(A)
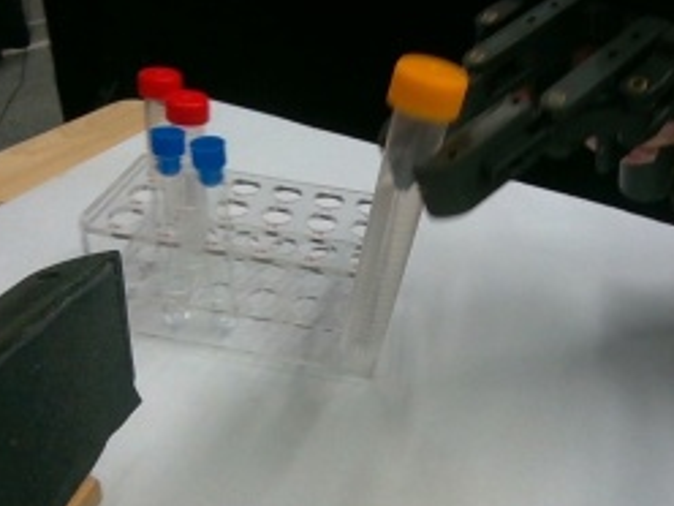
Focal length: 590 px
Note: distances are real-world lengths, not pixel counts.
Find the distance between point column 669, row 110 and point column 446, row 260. 9.9 inches.
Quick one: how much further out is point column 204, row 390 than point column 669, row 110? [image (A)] 5.0 inches.
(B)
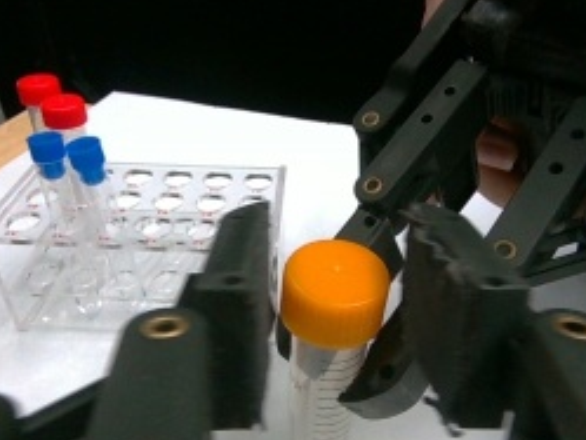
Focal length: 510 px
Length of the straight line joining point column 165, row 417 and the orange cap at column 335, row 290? 1.9 inches.
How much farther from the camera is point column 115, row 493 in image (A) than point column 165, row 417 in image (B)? 7.8 inches.
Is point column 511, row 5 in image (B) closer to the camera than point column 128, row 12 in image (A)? Yes.
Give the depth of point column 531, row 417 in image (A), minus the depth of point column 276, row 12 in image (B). -27.5 inches.
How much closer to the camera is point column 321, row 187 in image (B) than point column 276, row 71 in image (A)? 31.3 inches.
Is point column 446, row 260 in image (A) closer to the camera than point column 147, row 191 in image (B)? No.
